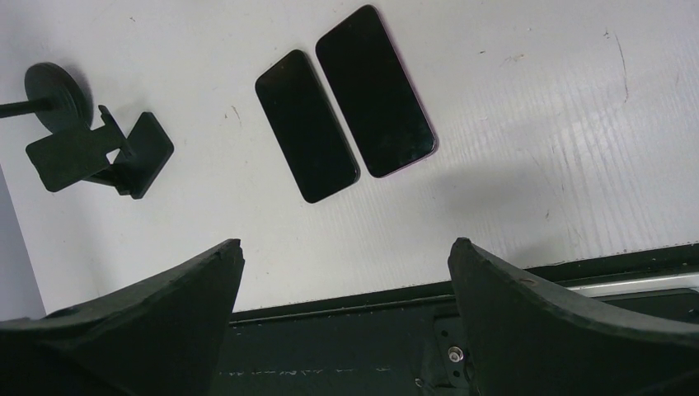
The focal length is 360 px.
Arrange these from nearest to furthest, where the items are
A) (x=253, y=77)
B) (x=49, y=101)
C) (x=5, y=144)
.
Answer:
(x=253, y=77) < (x=49, y=101) < (x=5, y=144)

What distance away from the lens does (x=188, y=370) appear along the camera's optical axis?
0.299 ft

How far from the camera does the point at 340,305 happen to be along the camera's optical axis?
385 mm

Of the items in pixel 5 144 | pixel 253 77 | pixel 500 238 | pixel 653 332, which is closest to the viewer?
pixel 653 332

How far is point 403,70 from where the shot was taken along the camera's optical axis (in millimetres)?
312

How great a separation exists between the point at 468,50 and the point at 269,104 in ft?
0.674

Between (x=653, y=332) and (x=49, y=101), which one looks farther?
(x=49, y=101)

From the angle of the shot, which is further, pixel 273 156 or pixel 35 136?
pixel 35 136

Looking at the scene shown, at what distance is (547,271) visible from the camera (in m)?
0.291

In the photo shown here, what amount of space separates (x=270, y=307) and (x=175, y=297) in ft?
1.189

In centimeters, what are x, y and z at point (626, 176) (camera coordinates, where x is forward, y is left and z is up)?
(25.7, -20.2, 1.8)

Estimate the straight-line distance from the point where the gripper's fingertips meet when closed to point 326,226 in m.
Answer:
0.229

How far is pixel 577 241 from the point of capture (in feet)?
0.907

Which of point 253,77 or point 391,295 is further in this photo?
point 253,77

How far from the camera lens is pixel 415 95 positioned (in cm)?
31.0

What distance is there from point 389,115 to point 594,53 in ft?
0.523

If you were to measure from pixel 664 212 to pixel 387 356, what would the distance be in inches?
10.46

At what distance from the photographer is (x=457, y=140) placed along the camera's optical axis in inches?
12.03

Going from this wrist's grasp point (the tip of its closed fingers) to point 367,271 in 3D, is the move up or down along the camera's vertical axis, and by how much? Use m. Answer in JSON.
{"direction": "down", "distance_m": 0.053}

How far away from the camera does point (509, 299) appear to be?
101mm

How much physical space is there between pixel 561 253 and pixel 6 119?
0.916 m

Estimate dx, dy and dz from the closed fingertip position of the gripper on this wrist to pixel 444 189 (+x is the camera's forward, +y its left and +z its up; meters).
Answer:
(0.167, -0.085, 0.028)

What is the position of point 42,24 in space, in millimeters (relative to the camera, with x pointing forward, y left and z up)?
(564, 491, 282)

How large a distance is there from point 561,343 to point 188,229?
1.563ft

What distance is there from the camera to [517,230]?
295mm

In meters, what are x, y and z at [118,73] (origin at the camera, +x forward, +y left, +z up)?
(0.497, 0.327, 0.181)

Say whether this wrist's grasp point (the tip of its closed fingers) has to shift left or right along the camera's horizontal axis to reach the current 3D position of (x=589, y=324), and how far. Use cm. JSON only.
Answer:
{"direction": "right", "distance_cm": 4.9}
